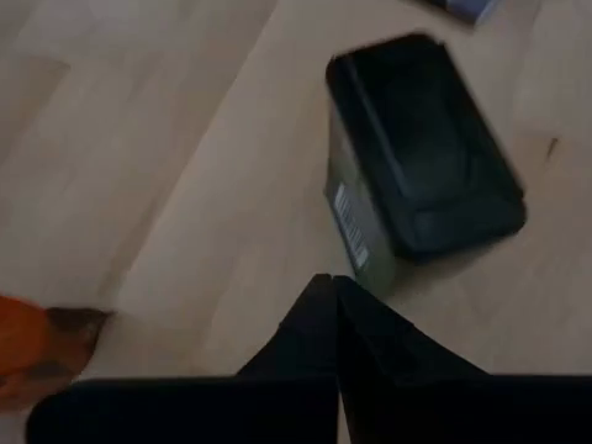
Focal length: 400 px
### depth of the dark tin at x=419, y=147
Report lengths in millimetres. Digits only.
94

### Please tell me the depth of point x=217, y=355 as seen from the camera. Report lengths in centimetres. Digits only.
15.8

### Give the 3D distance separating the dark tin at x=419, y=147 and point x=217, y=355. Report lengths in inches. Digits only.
4.4

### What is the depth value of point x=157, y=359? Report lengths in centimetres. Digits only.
15.9

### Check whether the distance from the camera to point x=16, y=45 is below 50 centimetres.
Yes.

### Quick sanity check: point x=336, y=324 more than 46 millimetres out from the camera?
Yes.

